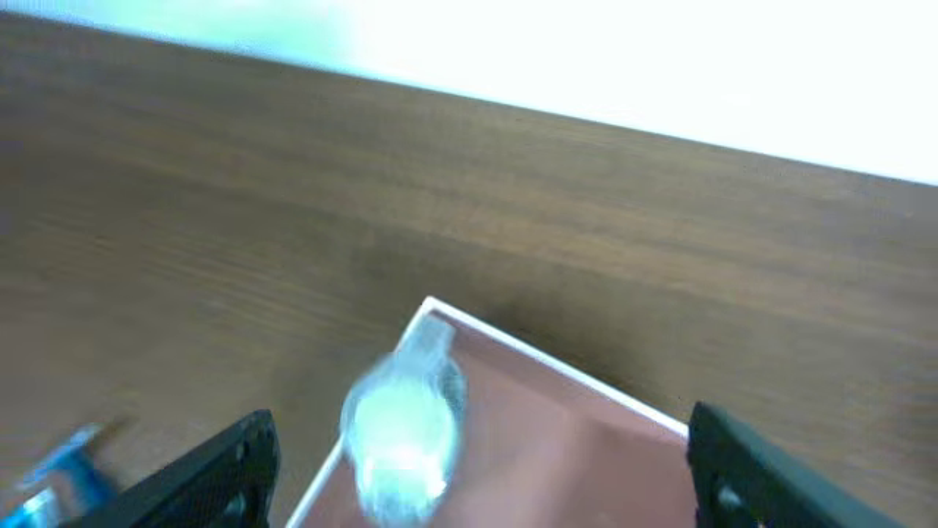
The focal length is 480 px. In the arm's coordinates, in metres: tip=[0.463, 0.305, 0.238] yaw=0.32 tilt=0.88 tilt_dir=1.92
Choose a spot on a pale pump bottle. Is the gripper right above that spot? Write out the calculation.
Pale pump bottle: at (399, 431)
Going straight down, the gripper lands at: (478, 475)
Offset right in the image ≈ -0.025 m
Offset up in the image ≈ 0.009 m
Image right, in the arm's axes = (cos(yaw), sin(yaw)) = (cos(0.32), sin(0.32)) = (0.949, 0.315)
Image up, in the arm's axes = (-sin(yaw), cos(yaw)) = (-0.315, 0.949)
Move = offset right * image right + offset up * image up = -0.025 * (0.949, 0.315) + 0.009 * (-0.315, 0.949) = (-0.027, 0.001) m
Goal = tip + move = (0.463, 0.305) + (-0.027, 0.001) = (0.436, 0.306) m
Distance to move = sqrt((-0.027)^2 + 0.001^2) = 0.027 m
Lined up (within 0.02 m)? 0.027 >= 0.02, so no
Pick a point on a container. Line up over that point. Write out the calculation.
Container: at (588, 470)
Going straight down, the gripper lands at: (478, 475)
Offset right in the image ≈ 0.072 m
Offset up in the image ≈ 0.004 m
Image right, in the arm's axes = (cos(yaw), sin(yaw)) = (cos(0.32), sin(0.32)) = (0.949, 0.315)
Image up, in the arm's axes = (-sin(yaw), cos(yaw)) = (-0.315, 0.949)
Move = offset right * image right + offset up * image up = 0.072 * (0.949, 0.315) + 0.004 * (-0.315, 0.949) = (0.067, 0.026) m
Goal = tip + move = (0.463, 0.305) + (0.067, 0.026) = (0.530, 0.331) m
Distance to move = sqrt(0.067^2 + 0.026^2) = 0.072 m
Lined up to begin with (within 0.02 m)? 0.072 >= 0.02, so no
